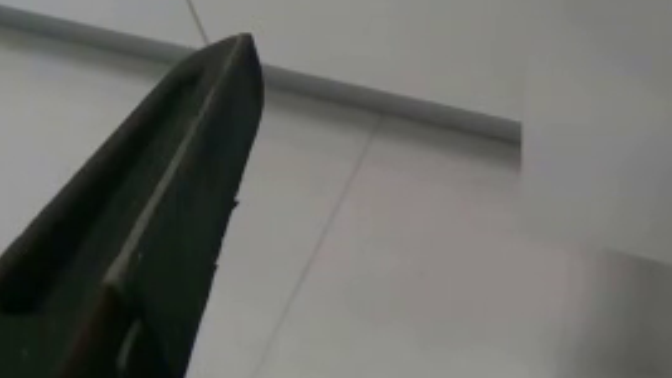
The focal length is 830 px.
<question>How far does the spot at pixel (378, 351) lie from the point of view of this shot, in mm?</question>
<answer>That's 749 mm.</answer>
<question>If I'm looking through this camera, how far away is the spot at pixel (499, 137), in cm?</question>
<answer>83.0 cm from the camera.</answer>
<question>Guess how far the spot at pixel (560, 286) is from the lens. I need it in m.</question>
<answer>The depth is 0.741 m.</answer>
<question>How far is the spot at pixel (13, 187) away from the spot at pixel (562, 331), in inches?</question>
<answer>Approximately 22.0 in.</answer>
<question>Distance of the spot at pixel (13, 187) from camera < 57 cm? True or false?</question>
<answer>false</answer>
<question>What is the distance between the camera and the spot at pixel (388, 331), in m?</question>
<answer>The spot at pixel (388, 331) sits about 0.757 m away.</answer>
